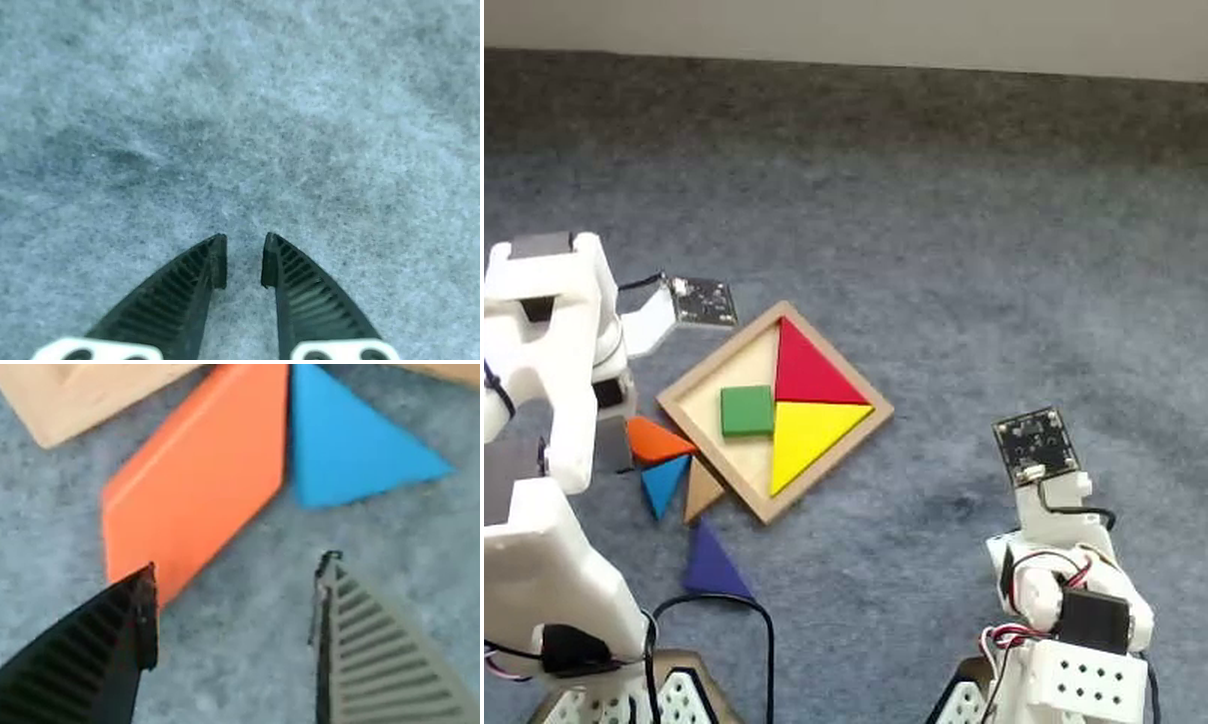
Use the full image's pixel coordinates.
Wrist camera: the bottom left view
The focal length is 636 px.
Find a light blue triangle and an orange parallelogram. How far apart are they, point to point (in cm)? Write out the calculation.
Light blue triangle: at (350, 442), depth ≈ 12.8 cm
Orange parallelogram: at (201, 466), depth ≈ 12.0 cm
Offset across the image ≈ 3.0 cm
Depth offset = 12.8 - 12.0 = 0.8 cm
Total distance = sqrt(offset across the image^2 + depth offset^2) = sqrt(3.0^2 + 0.8^2) = 3.1 cm
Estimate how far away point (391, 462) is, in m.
0.132
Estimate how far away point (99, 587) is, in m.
0.137
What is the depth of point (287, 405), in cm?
12.6
